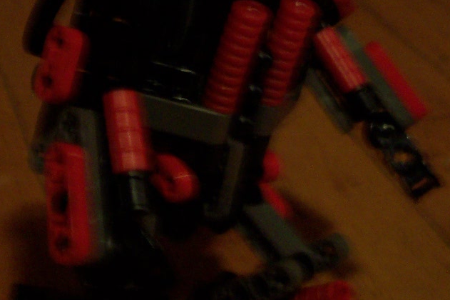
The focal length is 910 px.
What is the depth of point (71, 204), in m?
0.176
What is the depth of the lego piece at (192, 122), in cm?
18.1
